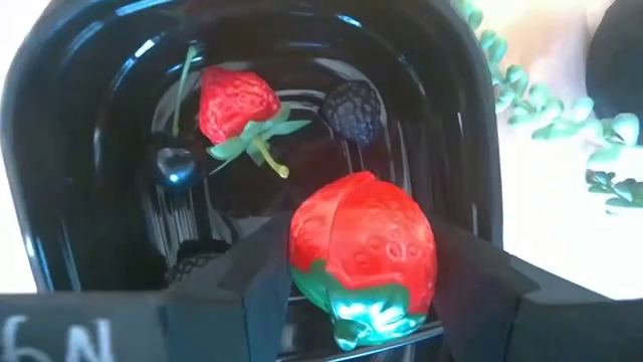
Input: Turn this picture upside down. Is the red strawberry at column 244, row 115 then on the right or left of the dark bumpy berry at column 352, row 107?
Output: right
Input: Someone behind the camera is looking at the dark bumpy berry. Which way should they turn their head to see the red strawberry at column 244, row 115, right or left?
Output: left
